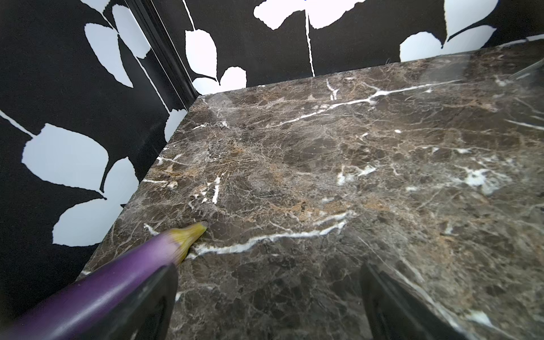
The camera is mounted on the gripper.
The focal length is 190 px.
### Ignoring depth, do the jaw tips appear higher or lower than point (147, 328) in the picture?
higher

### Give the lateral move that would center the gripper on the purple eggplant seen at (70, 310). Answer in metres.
left: 0.149

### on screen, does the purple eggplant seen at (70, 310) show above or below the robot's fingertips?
below

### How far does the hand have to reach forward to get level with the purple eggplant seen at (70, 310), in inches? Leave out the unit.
0.8

